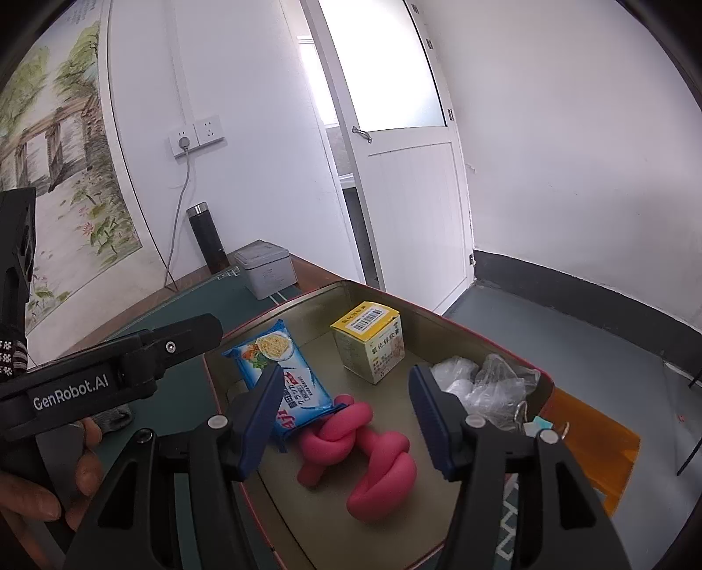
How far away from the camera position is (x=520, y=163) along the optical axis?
1.010 meters

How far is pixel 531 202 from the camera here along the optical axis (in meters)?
1.068

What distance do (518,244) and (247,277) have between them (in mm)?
1426

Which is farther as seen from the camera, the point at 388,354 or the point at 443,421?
the point at 388,354

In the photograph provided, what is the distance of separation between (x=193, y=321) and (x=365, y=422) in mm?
122

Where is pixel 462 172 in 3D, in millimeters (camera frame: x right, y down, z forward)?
(659, -715, 1299)

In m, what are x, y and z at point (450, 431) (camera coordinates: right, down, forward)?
(0.031, 0.040, 0.070)

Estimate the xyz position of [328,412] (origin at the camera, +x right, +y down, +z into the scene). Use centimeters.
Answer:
(-1.1, 7.6, 17.0)

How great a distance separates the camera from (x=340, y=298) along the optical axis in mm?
309

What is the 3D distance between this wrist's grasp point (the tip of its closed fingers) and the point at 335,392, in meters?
0.118

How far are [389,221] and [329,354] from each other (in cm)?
83.8

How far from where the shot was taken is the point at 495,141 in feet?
3.467

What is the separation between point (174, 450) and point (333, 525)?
0.130 meters

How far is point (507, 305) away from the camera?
1.380m

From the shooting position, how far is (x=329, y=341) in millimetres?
301

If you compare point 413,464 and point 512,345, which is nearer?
point 413,464

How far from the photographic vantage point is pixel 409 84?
3.142 feet

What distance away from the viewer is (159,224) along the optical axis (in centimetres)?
66.8

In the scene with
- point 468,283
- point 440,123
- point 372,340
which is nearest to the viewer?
point 372,340

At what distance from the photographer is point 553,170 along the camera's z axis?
87.5cm

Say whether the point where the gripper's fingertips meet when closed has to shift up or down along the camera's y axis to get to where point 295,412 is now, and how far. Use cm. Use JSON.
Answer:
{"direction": "down", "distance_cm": 3.7}

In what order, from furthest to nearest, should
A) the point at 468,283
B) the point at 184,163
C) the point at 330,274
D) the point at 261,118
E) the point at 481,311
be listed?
the point at 468,283, the point at 481,311, the point at 261,118, the point at 184,163, the point at 330,274

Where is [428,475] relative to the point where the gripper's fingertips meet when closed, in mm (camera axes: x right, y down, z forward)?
(54, 82, 17)

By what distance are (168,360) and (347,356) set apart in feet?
0.540

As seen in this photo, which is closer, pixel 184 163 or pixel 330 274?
pixel 330 274

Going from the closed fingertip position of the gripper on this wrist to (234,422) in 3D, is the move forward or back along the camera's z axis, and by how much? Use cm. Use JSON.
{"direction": "back", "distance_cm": 5.4}

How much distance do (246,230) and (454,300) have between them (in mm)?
1240
